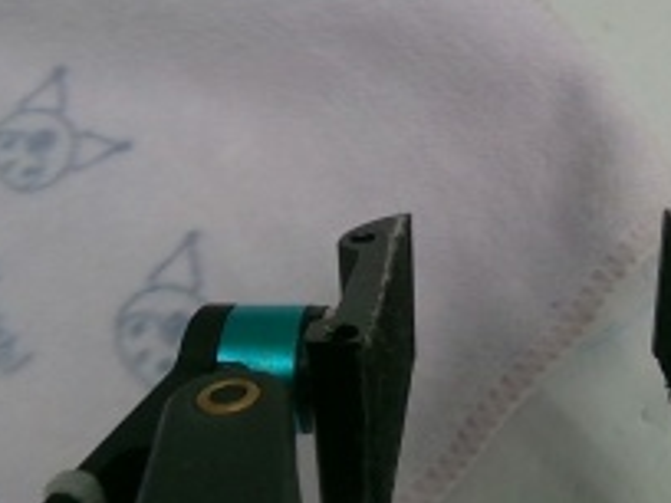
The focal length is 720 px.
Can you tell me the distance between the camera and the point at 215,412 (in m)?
0.068

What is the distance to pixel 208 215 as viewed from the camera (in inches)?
5.62

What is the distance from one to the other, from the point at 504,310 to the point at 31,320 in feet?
0.269

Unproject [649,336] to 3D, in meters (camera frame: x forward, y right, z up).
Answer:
(0.115, 0.054, -0.015)

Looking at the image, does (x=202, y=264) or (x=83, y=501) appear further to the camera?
(x=202, y=264)

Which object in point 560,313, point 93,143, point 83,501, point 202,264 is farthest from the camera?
point 93,143

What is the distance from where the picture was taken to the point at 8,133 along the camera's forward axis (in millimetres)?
165

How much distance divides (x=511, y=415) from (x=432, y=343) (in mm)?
21

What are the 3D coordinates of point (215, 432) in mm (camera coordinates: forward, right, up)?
(65, -10, -16)

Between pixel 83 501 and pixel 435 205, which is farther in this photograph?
pixel 435 205

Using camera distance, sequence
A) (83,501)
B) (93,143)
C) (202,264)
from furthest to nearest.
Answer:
(93,143), (202,264), (83,501)

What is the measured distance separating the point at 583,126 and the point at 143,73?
0.096 metres

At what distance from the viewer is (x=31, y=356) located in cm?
13.1

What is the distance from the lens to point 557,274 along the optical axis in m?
0.118

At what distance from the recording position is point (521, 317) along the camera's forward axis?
0.378 ft

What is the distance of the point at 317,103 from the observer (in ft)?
0.501

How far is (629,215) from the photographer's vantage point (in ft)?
0.387

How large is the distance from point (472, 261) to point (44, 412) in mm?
74

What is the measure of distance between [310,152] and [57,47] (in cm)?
6.8

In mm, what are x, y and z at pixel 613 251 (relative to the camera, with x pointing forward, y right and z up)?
(116, 47, 0)

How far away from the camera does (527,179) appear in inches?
5.06

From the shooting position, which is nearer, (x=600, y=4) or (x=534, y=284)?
(x=534, y=284)
